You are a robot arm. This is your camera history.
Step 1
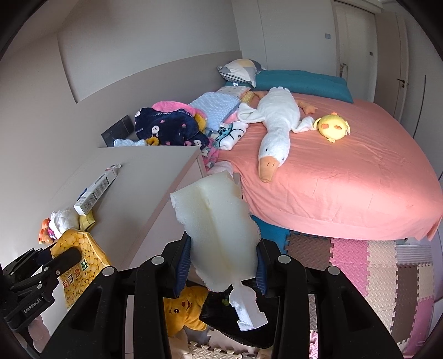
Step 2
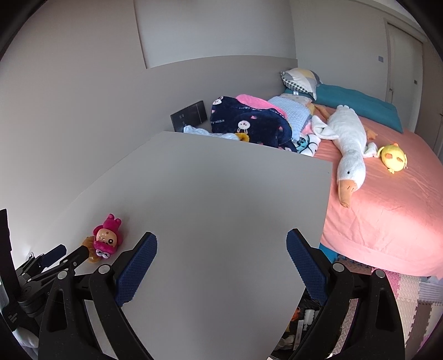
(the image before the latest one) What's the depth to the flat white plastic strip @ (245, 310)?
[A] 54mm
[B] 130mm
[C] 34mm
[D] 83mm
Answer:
[D] 83mm
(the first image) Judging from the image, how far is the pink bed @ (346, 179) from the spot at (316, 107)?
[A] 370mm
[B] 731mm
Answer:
[B] 731mm
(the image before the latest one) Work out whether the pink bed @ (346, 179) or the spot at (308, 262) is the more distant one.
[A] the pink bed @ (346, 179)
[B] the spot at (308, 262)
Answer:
[B] the spot at (308, 262)
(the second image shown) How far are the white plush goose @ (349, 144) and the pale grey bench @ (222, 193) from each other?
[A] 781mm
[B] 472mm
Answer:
[A] 781mm
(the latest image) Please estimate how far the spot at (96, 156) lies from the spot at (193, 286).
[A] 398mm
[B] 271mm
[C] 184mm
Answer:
[A] 398mm
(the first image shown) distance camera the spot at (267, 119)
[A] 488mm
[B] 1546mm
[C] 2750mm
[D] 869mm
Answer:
[D] 869mm
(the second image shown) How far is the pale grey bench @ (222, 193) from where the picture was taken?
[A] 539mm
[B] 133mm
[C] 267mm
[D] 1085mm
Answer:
[C] 267mm
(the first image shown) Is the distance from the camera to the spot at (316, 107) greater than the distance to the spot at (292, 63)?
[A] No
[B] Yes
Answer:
[A] No
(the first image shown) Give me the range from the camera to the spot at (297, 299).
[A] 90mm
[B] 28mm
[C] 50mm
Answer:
[C] 50mm
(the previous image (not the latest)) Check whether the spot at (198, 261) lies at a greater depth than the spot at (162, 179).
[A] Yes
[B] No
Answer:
[B] No
